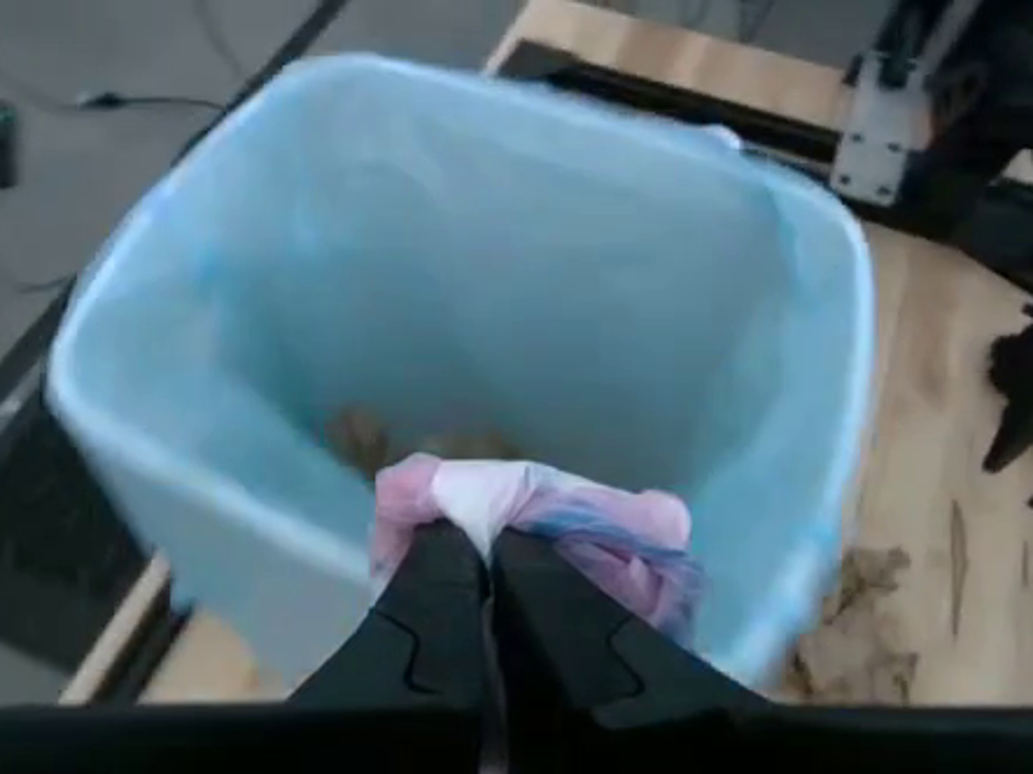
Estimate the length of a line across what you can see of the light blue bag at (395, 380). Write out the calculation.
Physical size ~ 22.4 cm
Edges: (67, 318), (855, 468)
Size in pixels = sqrt((855 - 67)**2 + (468 - 318)**2) = 802 px
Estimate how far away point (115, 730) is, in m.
0.034
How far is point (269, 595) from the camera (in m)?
0.223
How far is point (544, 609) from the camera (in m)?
0.076
